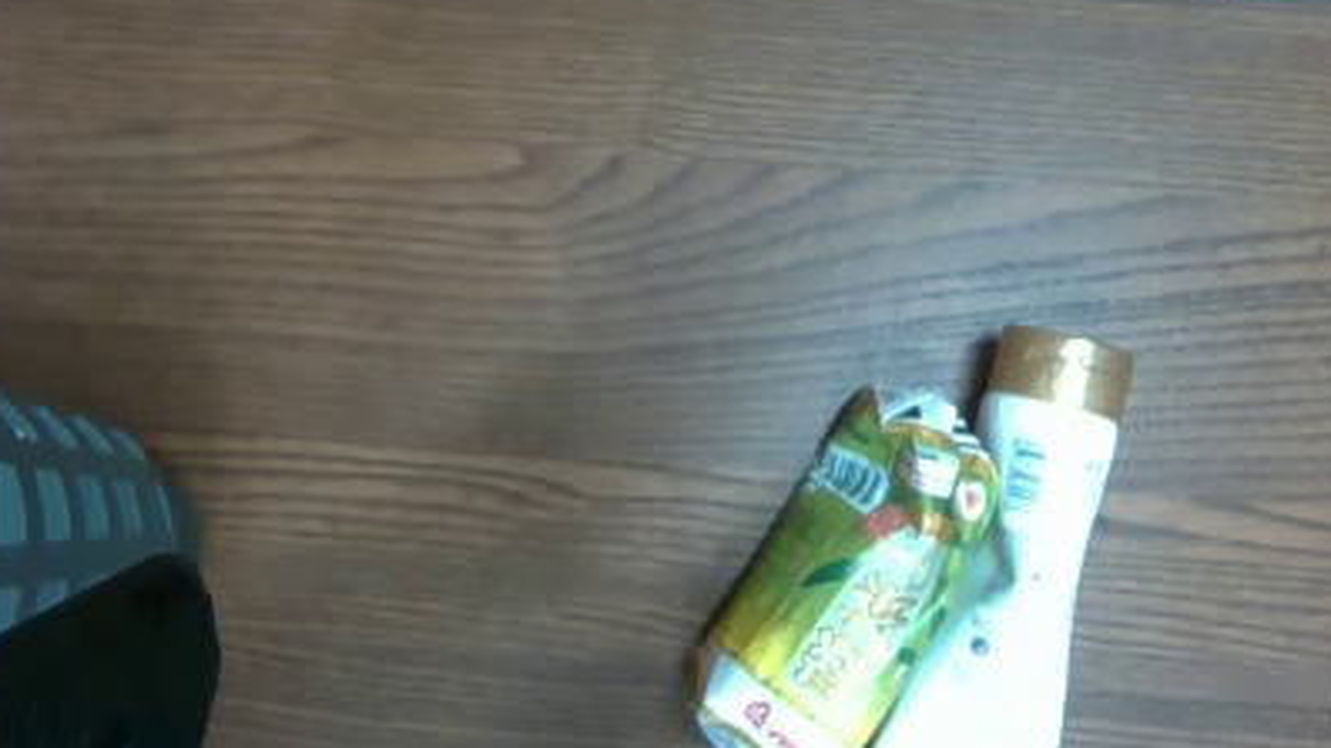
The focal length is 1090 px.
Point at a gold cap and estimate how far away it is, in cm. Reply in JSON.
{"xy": [1054, 367], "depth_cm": 37.7}
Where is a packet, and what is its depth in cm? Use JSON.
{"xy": [816, 638], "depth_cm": 36.0}
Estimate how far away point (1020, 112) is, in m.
0.45
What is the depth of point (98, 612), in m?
0.08
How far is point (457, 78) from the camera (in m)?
0.45
